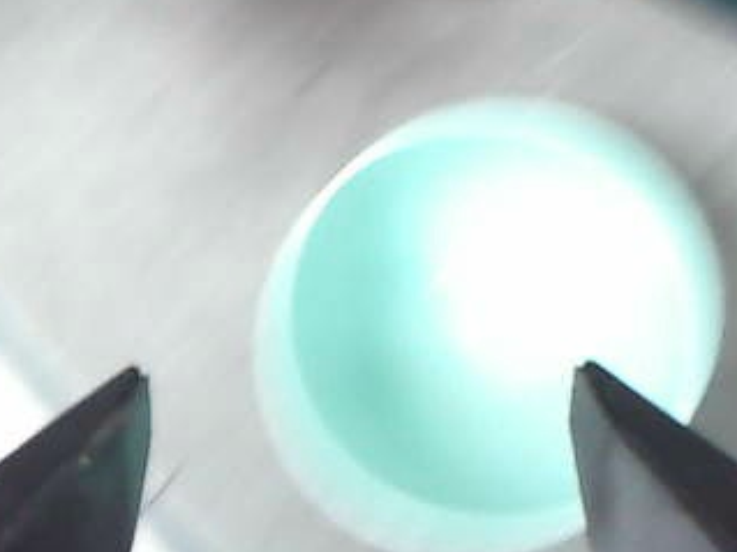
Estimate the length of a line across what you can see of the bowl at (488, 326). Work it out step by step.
True size ≈ 15.5 cm
Edges: (311, 500), (656, 156)
Apparent size = sqrt((656 - 311)^2 + (500 - 156)^2) = 487 px
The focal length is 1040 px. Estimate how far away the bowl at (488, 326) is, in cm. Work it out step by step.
Depth = focal length * true size / apparent size = 1040 * 15.5 / 487 = 33.1 cm
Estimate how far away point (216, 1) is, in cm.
42.4
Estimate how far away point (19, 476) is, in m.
0.094
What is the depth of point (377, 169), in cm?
31.7
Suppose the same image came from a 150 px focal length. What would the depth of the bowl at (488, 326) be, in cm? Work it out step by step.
Depth = focal length * true size / apparent size = 150 * 15.5 / 487 = 4.8 cm
